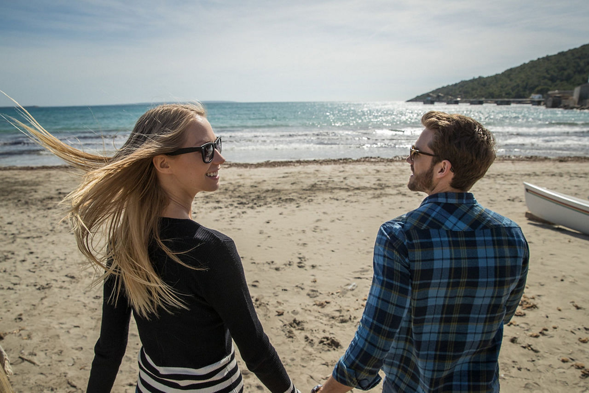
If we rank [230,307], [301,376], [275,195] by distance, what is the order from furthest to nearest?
[275,195]
[301,376]
[230,307]

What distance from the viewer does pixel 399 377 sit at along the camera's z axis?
1.56 meters

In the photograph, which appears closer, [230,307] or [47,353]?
[230,307]

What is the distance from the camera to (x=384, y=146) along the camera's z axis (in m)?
21.8

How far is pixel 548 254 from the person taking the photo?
18.4 feet

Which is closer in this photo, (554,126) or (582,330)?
(582,330)

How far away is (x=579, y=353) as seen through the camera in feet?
11.2

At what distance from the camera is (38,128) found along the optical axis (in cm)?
178

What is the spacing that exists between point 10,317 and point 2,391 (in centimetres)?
368

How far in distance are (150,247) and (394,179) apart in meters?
10.3

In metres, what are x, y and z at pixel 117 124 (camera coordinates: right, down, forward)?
(-19.82, -8.02, 41.62)

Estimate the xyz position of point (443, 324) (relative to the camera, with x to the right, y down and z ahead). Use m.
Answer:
(0.56, 0.48, 1.41)

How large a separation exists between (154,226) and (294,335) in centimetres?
270

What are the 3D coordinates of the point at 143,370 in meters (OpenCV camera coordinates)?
(-0.64, 0.74, 1.58)

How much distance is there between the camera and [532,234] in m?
6.42

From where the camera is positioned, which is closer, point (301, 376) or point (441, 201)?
point (441, 201)

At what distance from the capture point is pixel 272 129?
33.7m

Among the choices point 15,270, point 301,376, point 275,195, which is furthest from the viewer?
point 275,195

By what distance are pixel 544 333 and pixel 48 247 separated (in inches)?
279

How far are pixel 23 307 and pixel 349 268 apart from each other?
13.5ft

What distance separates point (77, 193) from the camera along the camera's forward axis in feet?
5.56

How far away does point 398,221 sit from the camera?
56.1 inches

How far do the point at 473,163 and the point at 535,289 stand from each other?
4024 millimetres
